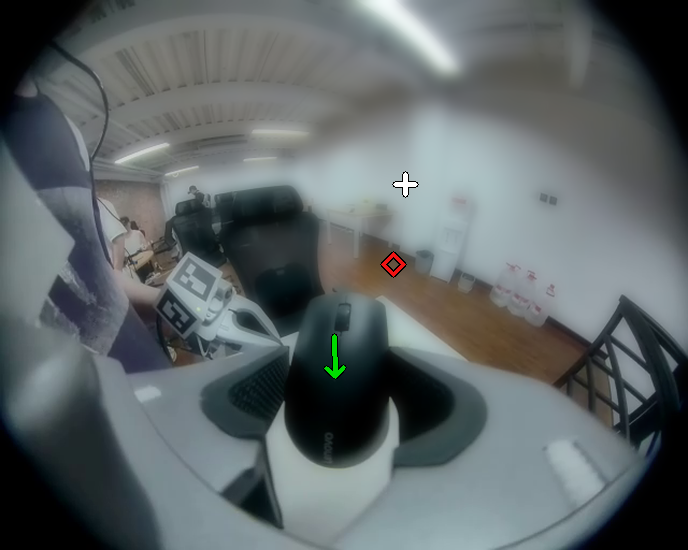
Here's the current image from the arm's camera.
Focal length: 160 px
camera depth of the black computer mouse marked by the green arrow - 0.09 m
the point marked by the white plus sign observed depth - 2.23 m
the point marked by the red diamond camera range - 2.34 m
